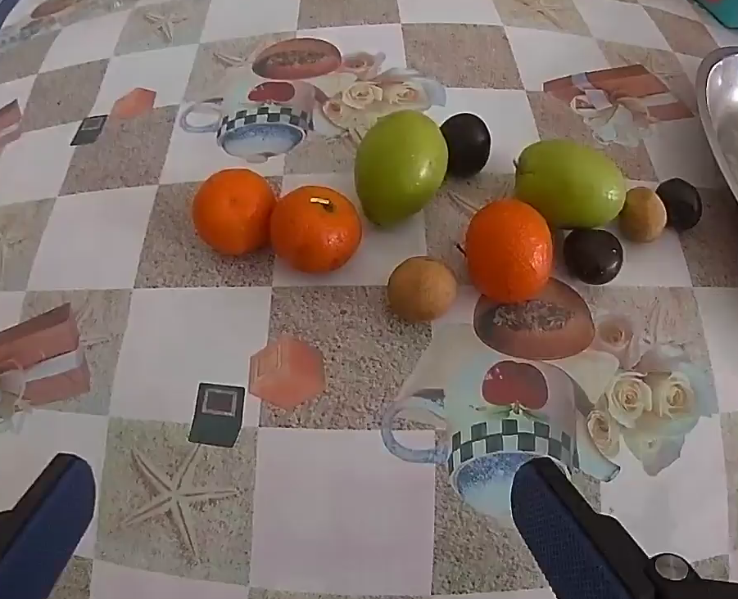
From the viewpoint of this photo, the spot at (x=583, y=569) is 0.077 m away.
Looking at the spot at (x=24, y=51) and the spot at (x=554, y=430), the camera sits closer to the spot at (x=554, y=430).
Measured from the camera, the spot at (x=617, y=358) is 0.192 m away.
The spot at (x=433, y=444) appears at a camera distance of 0.179 m.
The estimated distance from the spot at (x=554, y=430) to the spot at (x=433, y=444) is 0.048 m.
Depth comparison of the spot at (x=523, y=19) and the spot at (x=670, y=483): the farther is the spot at (x=523, y=19).
